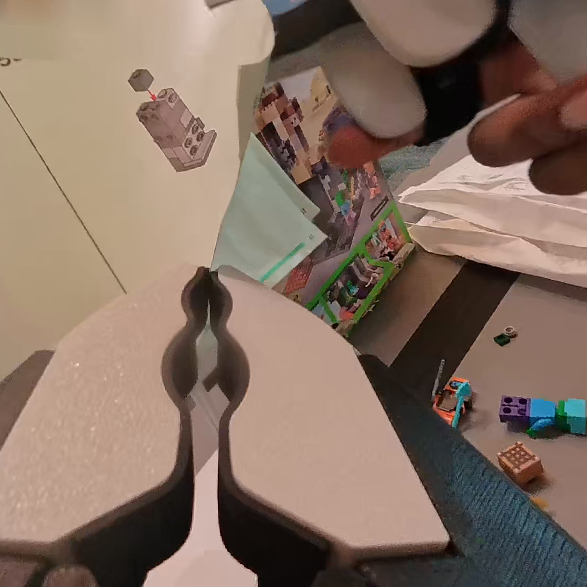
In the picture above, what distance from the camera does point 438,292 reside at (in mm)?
472

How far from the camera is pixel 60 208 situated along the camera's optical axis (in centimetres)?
21.0

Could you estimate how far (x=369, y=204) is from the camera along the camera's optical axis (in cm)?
47.5

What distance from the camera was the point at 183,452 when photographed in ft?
0.24

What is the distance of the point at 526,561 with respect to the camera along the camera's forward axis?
2.63 inches

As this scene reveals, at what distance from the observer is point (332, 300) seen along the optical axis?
446 millimetres

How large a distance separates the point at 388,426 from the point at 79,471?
0.155 ft

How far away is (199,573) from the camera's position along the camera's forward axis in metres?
0.33

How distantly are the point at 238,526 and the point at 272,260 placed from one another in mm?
202

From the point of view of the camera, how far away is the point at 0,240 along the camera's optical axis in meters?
0.19

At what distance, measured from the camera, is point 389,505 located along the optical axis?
2.78 inches

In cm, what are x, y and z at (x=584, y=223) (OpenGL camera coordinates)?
(20.7, 5.0, -41.6)

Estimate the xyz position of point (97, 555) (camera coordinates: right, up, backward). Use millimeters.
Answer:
(-25, -33, -60)

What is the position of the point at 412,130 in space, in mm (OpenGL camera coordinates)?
(41, 59, -198)
